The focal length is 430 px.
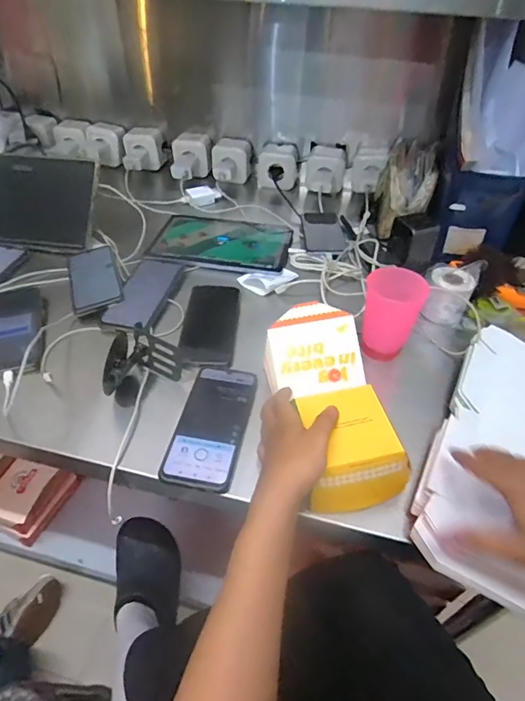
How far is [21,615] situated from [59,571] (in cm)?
13.1

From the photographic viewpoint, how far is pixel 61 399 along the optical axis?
2.019 feet

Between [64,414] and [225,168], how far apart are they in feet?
2.40

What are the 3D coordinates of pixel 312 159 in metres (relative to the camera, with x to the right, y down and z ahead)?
(0.126, -0.478, 1.086)

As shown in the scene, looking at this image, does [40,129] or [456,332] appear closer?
[456,332]

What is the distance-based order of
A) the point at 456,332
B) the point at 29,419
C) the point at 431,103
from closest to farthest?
the point at 29,419 < the point at 456,332 < the point at 431,103

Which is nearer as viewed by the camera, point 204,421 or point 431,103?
point 204,421

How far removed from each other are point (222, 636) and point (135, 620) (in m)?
0.50

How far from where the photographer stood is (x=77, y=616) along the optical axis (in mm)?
1201

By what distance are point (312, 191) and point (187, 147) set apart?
330 millimetres

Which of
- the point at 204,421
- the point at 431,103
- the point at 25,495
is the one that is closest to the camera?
the point at 204,421

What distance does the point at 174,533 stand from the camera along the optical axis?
3.065 ft

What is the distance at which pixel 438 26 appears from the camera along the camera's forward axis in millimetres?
1173

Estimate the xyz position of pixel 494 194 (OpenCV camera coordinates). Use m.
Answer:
(0.400, -0.268, 0.747)

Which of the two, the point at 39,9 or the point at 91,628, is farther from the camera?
the point at 39,9

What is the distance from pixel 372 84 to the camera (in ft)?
4.80

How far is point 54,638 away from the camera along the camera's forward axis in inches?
45.55

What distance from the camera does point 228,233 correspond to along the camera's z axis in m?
0.89

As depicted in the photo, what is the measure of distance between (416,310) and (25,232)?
29.47 inches

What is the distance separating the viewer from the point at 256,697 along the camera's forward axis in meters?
0.31

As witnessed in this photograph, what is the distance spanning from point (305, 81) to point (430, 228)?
50.36 inches

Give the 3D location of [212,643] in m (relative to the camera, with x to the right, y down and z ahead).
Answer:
(-0.038, 0.218, 0.324)

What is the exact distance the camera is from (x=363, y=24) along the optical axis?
145.1 cm
